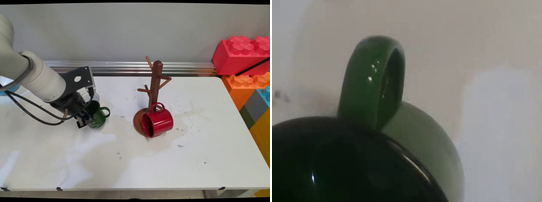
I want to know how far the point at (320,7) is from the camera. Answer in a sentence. From where the picture was taken, the point at (320,7) is about 0.334 metres away.
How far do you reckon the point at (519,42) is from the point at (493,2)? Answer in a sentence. The distance separating the point at (519,42) and the point at (493,2) is roughly 0.026 metres.
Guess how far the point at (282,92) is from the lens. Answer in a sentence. Seen from the camera, the point at (282,92) lies at a depth of 0.330 metres.
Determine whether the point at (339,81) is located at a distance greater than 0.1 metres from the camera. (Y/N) Y
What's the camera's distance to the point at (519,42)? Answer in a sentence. In this image, the depth of the point at (519,42) is roughly 0.322 metres.
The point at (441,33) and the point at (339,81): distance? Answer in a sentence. The estimated distance from the point at (339,81) to the point at (441,33) is 0.062 metres.
